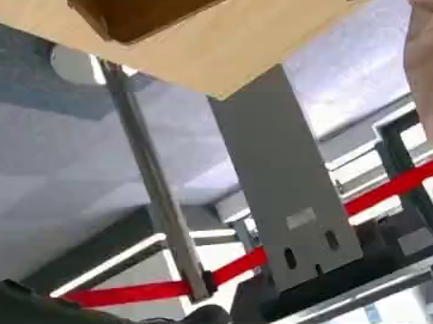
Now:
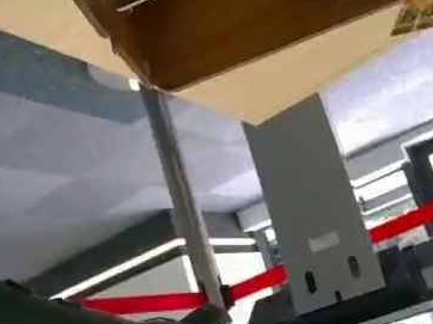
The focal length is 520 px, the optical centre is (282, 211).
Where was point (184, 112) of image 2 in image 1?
[153, 105]
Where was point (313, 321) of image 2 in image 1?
[296, 296]
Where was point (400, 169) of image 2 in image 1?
[373, 149]
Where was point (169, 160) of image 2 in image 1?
[141, 152]
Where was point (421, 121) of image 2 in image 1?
[389, 100]
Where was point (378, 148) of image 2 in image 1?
[350, 130]
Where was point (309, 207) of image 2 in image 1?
[283, 185]
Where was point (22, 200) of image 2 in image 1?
out of view
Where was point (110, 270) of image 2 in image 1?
[91, 271]
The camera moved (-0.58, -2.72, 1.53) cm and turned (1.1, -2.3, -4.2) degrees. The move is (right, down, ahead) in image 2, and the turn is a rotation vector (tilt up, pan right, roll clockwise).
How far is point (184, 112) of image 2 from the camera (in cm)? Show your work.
Match in image 1: (153, 105)
Lens distortion: small
With the camera's turn undone = (153, 105) rotated by (-1.1, 2.3, 4.2) degrees = (183, 108)
Parallax in y = 108 - 112 = -4 px, too small to triangulate
Depth ≈ 243.3 cm
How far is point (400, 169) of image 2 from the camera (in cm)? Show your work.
Match in image 1: (373, 149)
Lens distortion: small
With the camera's turn undone = (373, 149) rotated by (-1.1, 2.3, 4.2) degrees = (398, 166)
Parallax in y = 166 - 169 = -3 px, too small to triangulate
Depth ≈ 367.4 cm
